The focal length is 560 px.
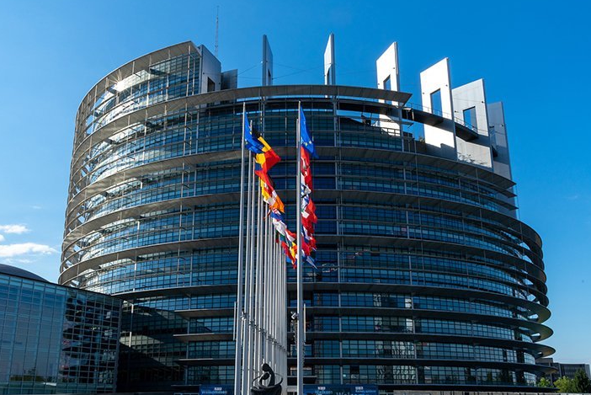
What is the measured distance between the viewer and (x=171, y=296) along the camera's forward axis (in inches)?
2912

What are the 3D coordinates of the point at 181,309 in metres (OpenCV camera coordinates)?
(-14.75, 14.49, 72.24)

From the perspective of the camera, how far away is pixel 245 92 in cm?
7756

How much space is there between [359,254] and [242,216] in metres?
37.4

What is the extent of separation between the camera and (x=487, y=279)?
75.6 metres

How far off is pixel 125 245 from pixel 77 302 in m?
14.9

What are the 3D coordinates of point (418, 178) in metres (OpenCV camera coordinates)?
(17.31, -2.71, 78.99)

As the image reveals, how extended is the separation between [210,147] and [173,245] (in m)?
14.3

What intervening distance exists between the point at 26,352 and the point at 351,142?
154 feet

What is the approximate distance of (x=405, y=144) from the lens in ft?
263

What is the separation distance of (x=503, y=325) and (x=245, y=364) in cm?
5129

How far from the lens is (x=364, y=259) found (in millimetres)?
73077

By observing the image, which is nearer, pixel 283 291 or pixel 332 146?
pixel 283 291

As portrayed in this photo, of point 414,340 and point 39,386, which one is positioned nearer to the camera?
point 39,386

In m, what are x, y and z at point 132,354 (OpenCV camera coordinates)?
(-21.87, 21.02, 74.78)

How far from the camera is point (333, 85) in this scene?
7800 cm

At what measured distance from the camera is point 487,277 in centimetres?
7575

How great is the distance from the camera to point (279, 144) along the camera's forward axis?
252 feet

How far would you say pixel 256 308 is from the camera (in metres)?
36.6

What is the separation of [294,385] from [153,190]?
32.8 m
